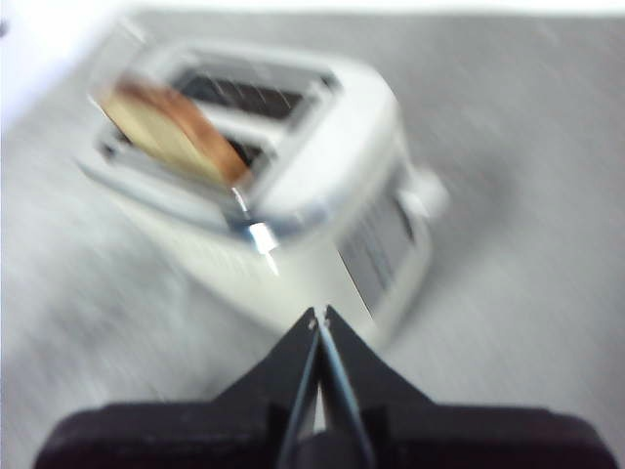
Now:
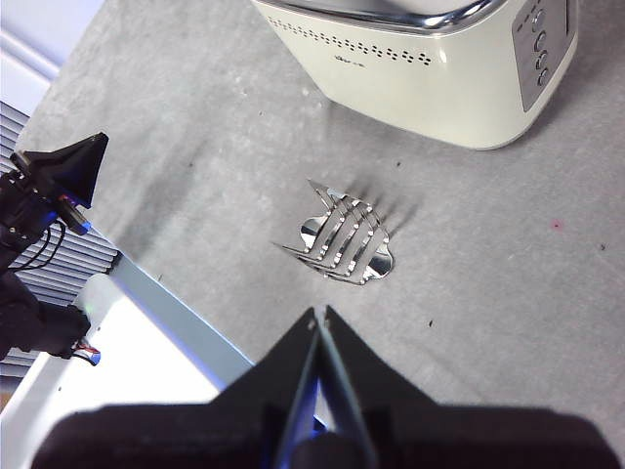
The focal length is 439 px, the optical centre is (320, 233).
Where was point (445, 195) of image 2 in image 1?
hidden
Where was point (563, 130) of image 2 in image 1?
[418, 331]
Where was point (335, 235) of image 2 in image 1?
hidden
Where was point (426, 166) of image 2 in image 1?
hidden
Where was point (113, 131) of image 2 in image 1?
out of view
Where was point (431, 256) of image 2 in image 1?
out of view
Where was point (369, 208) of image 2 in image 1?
hidden
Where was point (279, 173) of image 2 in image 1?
[124, 352]
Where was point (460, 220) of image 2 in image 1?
hidden
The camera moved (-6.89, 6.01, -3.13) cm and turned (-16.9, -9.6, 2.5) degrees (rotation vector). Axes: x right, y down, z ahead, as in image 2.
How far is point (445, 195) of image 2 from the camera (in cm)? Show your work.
In image 1: hidden, so can't triangulate
Depth ≈ 42.3 cm
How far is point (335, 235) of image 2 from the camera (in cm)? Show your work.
In image 1: hidden, so can't triangulate
Depth ≈ 46.7 cm
